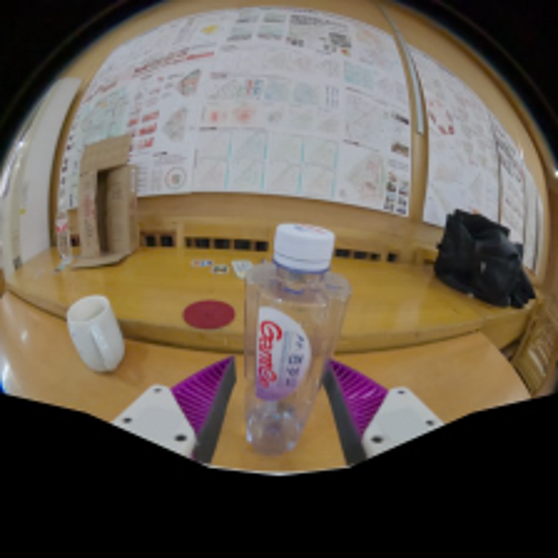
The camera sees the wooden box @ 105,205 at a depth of 51.8 cm.
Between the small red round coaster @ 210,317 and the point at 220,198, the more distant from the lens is the point at 220,198.
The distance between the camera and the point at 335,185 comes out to 69.8 cm.
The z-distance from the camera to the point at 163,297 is 38.1 cm.
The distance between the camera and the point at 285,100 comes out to 57.2 cm.
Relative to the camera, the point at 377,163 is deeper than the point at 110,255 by 11.2 cm.
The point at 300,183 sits 69.0 cm from the camera.
